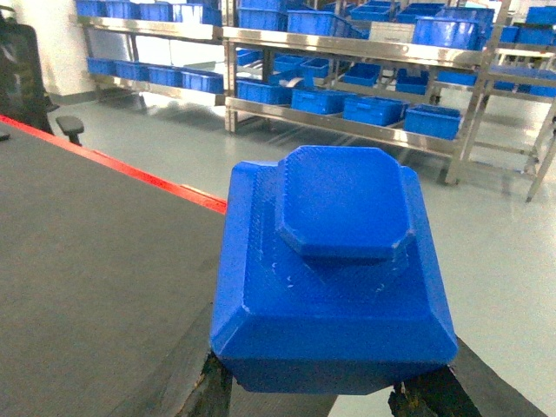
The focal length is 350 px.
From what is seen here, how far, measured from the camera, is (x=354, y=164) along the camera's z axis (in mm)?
73

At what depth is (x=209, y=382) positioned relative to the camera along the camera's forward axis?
65mm

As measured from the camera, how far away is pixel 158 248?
471mm

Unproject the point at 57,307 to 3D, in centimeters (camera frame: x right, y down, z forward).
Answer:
(-24.2, 9.6, 37.0)

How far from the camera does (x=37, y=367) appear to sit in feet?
1.02

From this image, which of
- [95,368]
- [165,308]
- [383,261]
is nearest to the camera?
[383,261]

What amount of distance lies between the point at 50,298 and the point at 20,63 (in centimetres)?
161.4

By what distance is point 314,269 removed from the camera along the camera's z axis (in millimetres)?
67

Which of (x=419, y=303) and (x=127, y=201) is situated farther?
(x=127, y=201)

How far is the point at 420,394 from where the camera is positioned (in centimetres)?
7.2

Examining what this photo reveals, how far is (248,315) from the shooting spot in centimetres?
6.2

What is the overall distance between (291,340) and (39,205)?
2.065ft

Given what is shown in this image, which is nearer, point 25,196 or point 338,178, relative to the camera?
point 338,178

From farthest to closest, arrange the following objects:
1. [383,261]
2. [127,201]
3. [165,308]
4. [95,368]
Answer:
[127,201]
[165,308]
[95,368]
[383,261]

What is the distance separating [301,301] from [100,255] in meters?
0.46

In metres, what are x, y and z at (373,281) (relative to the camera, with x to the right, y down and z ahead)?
(0.016, 0.012, 0.066)

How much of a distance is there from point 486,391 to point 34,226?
59.5cm

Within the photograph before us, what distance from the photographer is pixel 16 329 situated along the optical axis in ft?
1.13

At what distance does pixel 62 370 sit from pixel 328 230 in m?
0.35

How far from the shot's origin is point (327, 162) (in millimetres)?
72

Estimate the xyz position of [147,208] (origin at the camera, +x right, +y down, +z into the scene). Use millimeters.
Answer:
(-222, -15, 560)

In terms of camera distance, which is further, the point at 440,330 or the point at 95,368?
the point at 95,368
